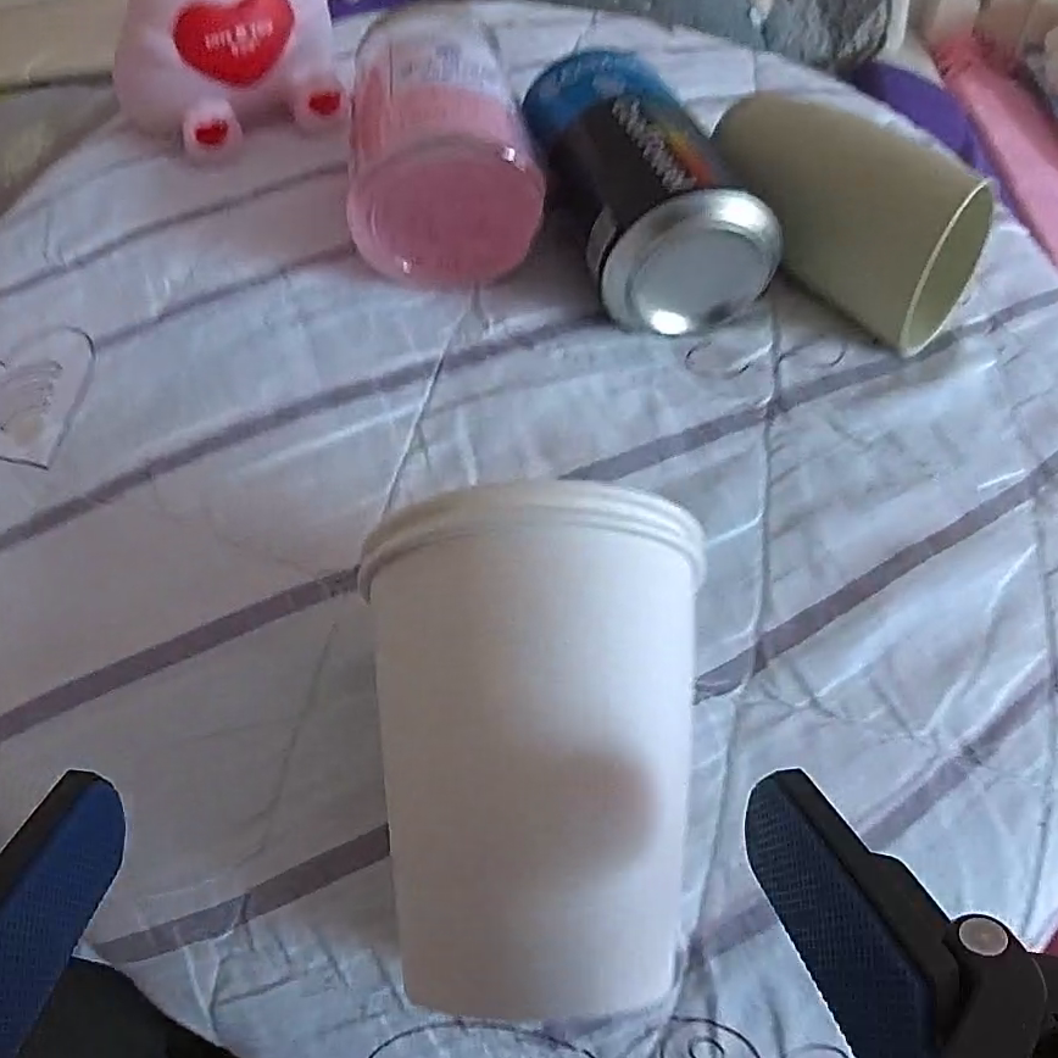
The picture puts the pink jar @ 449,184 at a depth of 8.6 inches.
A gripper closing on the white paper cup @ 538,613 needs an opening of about 2.3 inches.
